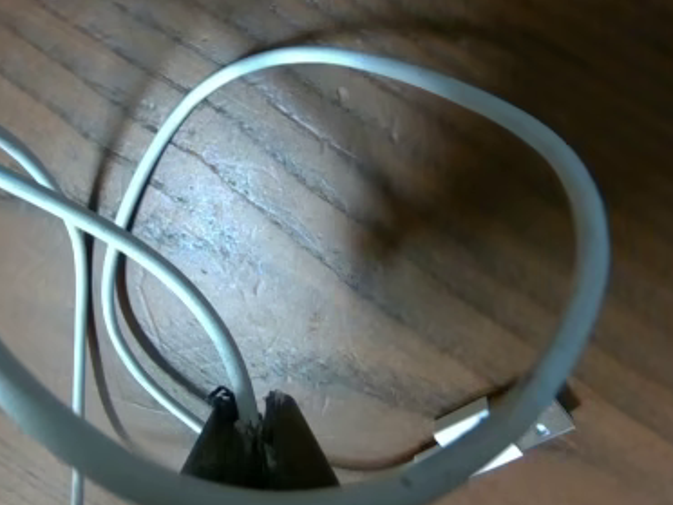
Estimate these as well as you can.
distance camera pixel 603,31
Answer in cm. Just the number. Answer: 10.4
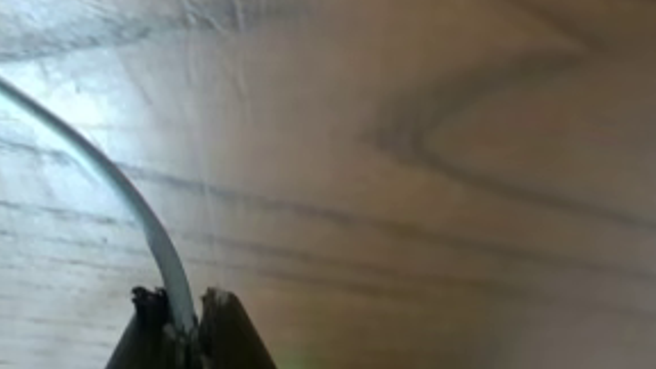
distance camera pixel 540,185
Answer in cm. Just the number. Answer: 23.8
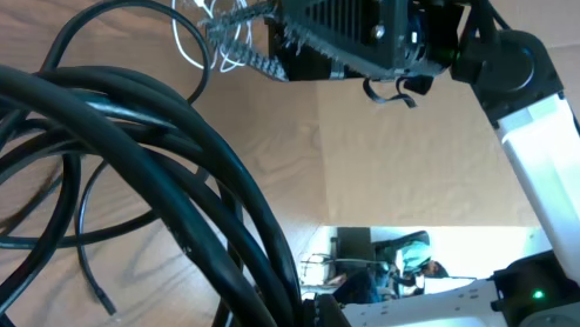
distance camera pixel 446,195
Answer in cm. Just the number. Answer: 92.9
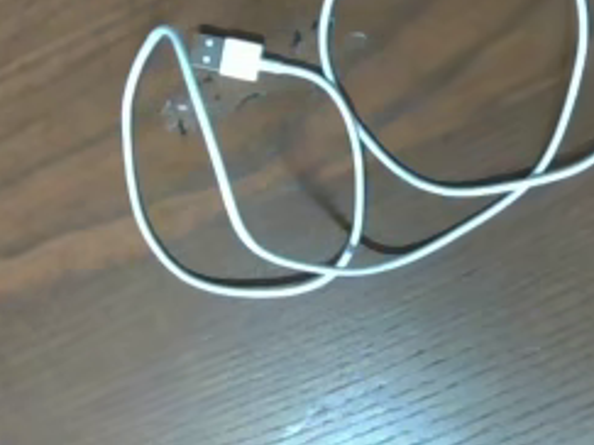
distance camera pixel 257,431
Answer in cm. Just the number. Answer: 31.5
